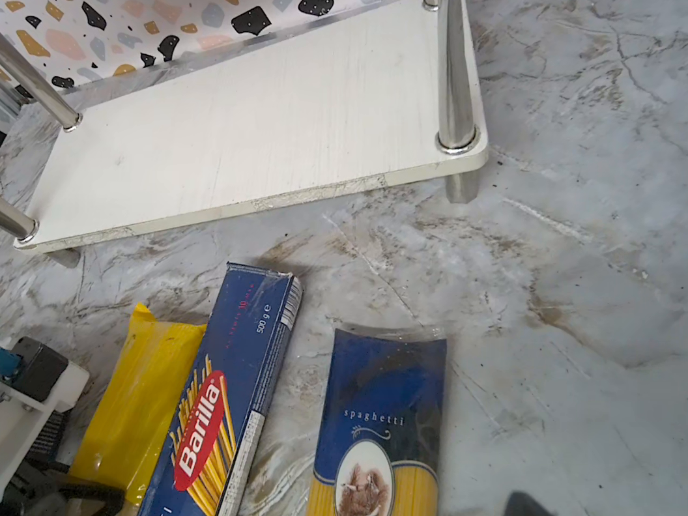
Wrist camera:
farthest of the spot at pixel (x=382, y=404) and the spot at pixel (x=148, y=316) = The spot at pixel (x=148, y=316)
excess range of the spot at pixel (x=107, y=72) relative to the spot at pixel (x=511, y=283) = 375 mm
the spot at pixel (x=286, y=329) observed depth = 358 mm
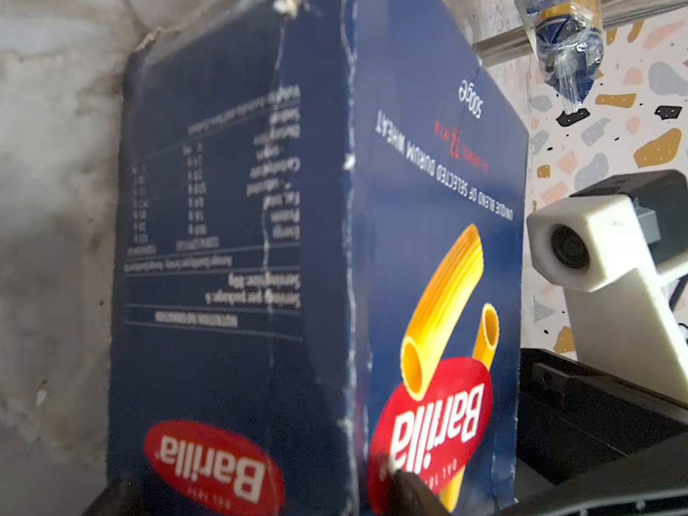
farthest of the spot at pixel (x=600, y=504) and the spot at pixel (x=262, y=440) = The spot at pixel (x=600, y=504)
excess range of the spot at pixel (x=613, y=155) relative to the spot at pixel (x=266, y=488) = 669 mm
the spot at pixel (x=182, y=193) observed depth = 80 mm
